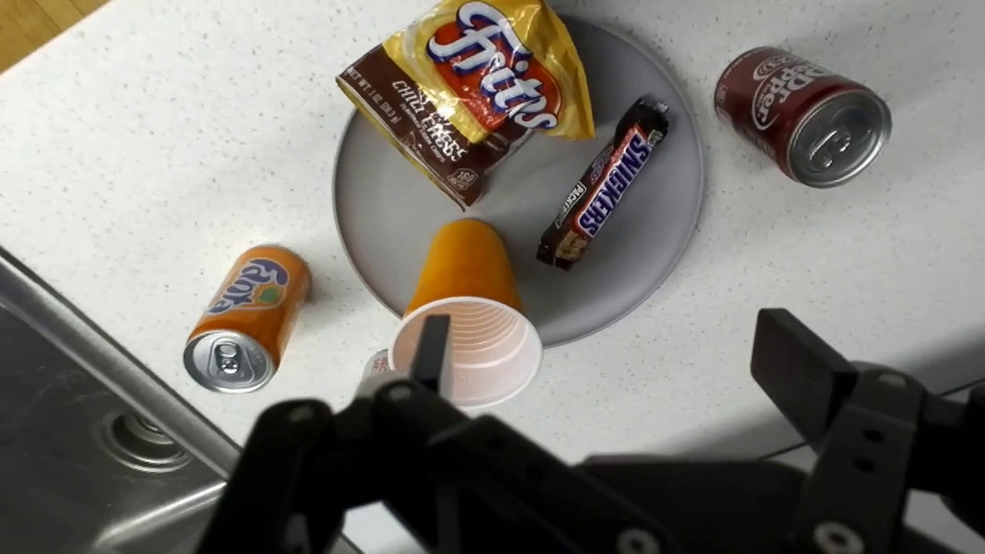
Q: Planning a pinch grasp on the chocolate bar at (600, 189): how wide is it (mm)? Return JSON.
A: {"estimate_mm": 32}
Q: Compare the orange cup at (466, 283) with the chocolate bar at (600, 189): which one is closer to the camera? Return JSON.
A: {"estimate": "orange cup"}
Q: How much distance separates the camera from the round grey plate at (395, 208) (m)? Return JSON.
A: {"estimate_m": 0.412}
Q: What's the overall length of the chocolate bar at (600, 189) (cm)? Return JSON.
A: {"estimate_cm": 13.7}
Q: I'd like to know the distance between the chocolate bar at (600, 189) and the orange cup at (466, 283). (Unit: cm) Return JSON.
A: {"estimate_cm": 12.1}
